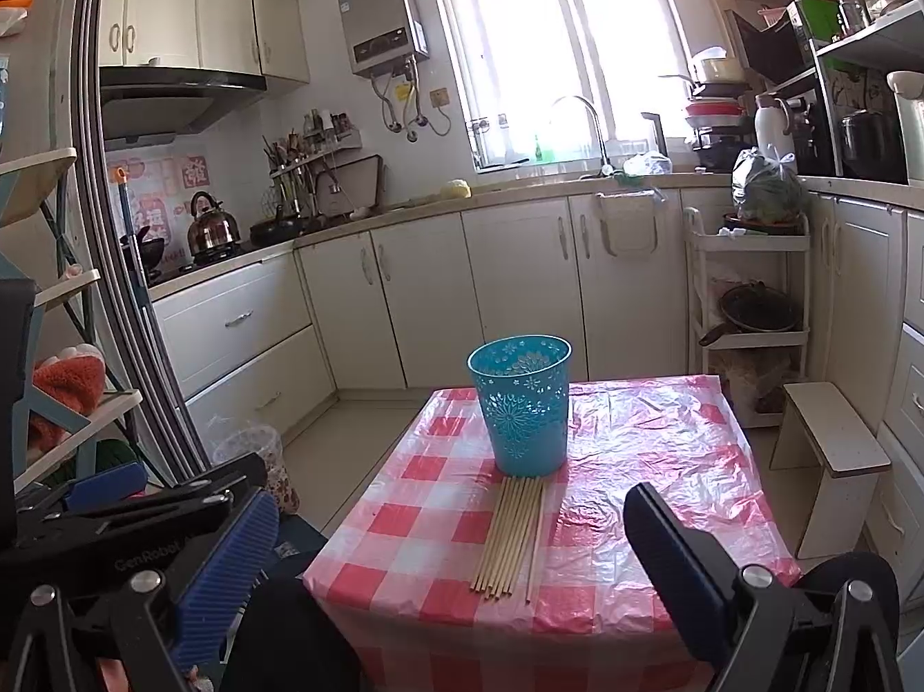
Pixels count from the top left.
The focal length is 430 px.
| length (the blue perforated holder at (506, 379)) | 193 mm |
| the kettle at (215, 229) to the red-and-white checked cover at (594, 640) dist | 1848 mm |
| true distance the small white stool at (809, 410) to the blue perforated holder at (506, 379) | 818 mm |
